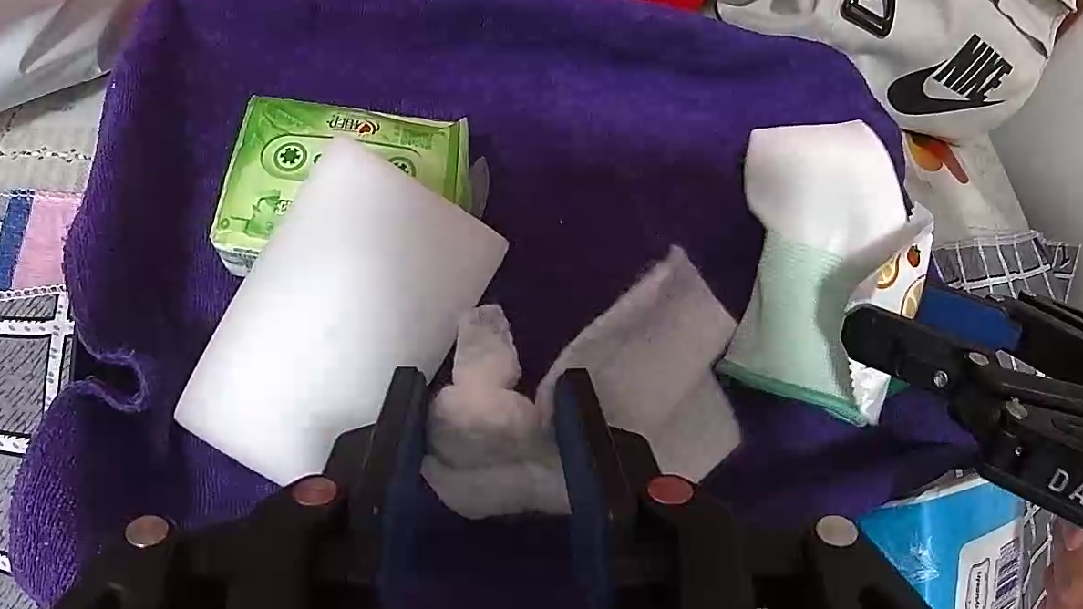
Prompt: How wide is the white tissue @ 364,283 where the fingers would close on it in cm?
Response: Probably around 4.0 centimeters.

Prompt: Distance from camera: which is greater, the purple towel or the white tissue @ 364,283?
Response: Looks like the purple towel.

